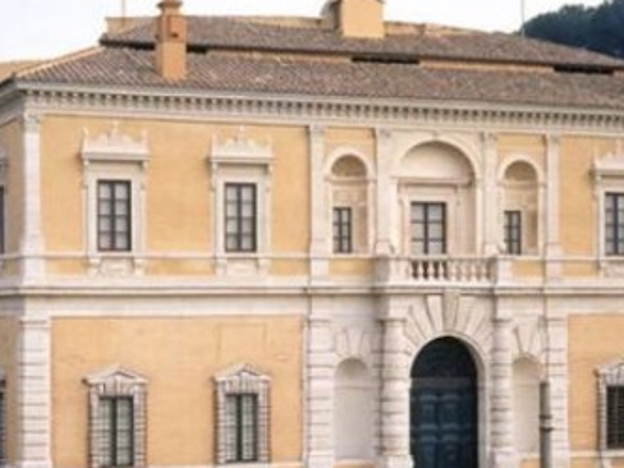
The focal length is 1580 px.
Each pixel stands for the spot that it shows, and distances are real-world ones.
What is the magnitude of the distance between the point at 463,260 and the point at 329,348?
4292mm

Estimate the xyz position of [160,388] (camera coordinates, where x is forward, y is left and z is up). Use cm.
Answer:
(3878, 372, -379)

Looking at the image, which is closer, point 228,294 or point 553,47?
point 228,294

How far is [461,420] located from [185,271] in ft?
28.8

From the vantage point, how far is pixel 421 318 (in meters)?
41.0

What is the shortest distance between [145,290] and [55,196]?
318 centimetres

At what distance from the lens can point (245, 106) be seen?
39856 millimetres

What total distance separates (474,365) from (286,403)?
18.0 ft

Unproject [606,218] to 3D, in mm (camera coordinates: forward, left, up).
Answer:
(43762, -8100, 411)

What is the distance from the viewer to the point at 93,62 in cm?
3956

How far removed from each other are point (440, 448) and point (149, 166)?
10904 mm

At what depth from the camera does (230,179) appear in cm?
3983

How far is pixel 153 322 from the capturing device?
127 feet

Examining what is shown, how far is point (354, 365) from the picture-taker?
41079 millimetres

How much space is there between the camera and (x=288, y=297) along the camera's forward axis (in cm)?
4019

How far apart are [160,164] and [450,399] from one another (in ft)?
33.1

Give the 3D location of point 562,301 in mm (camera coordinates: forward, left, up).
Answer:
(42831, -6777, -1830)

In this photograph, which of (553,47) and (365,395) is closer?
(365,395)

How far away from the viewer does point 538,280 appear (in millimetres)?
42613

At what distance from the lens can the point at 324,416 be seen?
40.2m
